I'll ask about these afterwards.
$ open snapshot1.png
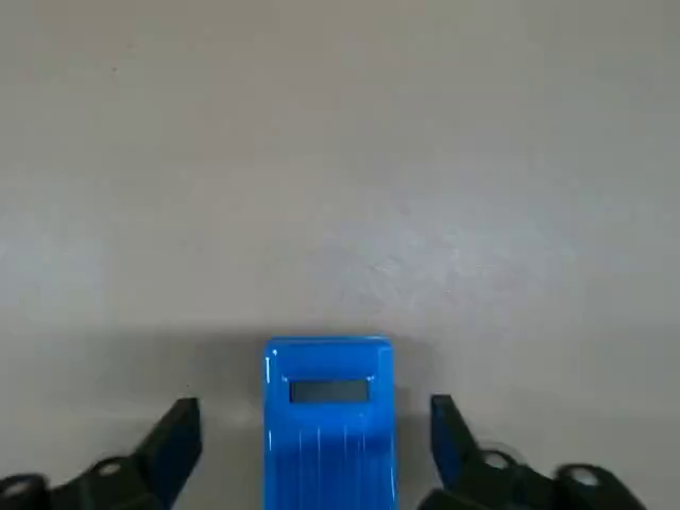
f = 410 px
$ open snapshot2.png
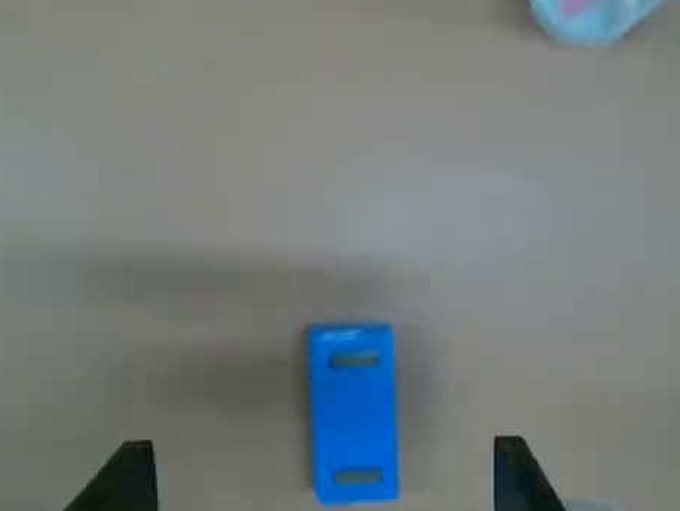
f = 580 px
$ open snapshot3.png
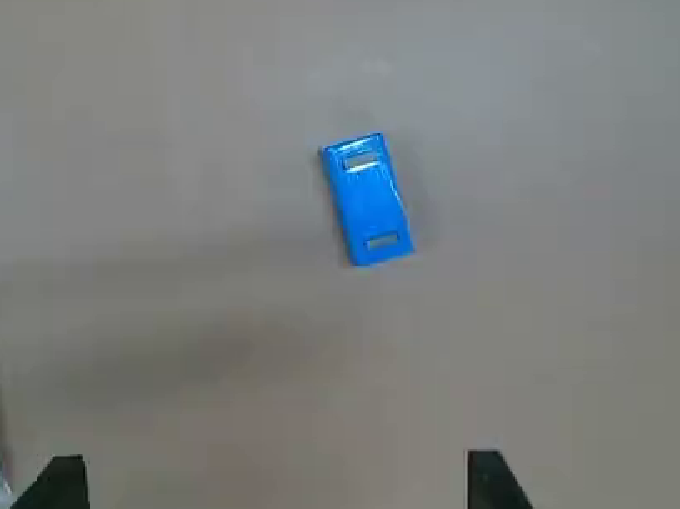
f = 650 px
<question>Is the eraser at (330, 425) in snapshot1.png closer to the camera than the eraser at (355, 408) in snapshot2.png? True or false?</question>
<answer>True</answer>
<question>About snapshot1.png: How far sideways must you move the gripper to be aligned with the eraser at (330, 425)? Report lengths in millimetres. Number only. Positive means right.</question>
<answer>5</answer>
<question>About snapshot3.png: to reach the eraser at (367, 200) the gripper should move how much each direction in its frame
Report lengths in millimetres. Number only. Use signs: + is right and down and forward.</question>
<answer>48, -34, 401</answer>
